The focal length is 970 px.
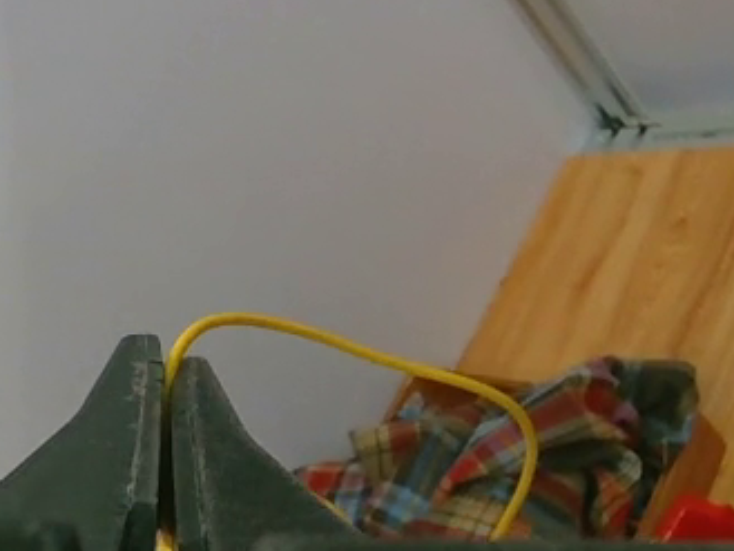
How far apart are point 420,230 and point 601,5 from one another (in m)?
0.271

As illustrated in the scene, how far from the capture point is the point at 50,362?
2.129ft

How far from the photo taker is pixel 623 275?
873mm

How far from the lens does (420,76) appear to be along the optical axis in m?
0.878

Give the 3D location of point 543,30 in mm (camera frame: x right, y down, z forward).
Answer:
(164, -237, 971)

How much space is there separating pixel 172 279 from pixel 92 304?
0.069 m

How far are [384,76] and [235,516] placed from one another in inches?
31.04

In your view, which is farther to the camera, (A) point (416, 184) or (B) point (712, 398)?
(A) point (416, 184)

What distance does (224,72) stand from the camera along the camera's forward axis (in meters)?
0.736

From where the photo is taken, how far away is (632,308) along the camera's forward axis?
848 mm

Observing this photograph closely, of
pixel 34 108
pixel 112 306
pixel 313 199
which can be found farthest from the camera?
pixel 313 199

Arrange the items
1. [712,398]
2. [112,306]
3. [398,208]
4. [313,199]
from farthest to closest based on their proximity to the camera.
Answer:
1. [398,208]
2. [313,199]
3. [712,398]
4. [112,306]

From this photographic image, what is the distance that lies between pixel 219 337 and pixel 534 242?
1.170 feet

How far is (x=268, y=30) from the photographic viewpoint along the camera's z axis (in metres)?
0.763

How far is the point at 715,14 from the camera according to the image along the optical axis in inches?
34.96

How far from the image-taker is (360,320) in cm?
84.1

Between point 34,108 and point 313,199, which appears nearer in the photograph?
point 34,108

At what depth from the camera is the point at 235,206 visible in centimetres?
74.9

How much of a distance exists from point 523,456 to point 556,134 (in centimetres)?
46.4

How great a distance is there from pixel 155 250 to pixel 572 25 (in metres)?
0.488

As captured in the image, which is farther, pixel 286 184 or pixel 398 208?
pixel 398 208

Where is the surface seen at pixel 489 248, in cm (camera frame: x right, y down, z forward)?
(11.0, -2.6, 94.8)

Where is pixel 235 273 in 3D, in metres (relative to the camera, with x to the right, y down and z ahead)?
(-0.104, -0.002, 0.752)
